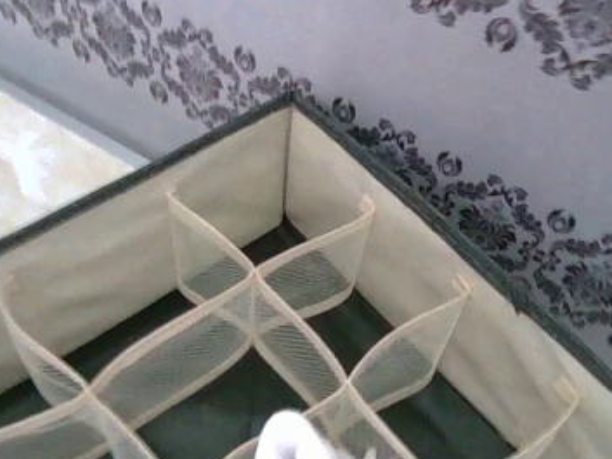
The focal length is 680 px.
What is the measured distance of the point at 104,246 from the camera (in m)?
0.306

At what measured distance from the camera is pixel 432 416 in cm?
34.6

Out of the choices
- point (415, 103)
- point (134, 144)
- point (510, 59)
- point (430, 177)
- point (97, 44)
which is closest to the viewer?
point (510, 59)

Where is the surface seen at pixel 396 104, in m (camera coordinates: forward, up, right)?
(0.321, 0.058, 0.043)

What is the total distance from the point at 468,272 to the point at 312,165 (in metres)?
0.100

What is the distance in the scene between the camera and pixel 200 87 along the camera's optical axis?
0.392m

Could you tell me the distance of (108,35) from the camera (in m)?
0.404

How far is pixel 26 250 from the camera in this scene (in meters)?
0.284

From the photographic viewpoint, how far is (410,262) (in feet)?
1.067

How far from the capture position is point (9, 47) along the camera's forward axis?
1.537 feet

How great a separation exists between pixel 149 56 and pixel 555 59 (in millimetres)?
232

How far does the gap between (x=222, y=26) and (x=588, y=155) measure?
0.188 metres

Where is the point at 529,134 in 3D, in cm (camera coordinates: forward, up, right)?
(29.1, 4.1, 9.7)

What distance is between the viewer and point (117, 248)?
1.018 ft

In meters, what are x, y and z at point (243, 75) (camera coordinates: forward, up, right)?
(0.365, 0.081, -0.032)

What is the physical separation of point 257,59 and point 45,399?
199mm

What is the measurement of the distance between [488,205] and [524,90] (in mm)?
71

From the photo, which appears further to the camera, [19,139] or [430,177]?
[19,139]

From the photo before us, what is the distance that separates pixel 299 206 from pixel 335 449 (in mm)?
165

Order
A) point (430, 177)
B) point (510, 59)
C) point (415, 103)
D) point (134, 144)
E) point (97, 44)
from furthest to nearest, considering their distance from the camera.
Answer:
point (134, 144) > point (97, 44) > point (430, 177) > point (415, 103) > point (510, 59)

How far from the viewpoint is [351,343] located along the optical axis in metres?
0.368

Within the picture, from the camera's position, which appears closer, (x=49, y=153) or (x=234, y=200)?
(x=234, y=200)

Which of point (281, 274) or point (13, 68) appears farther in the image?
point (13, 68)
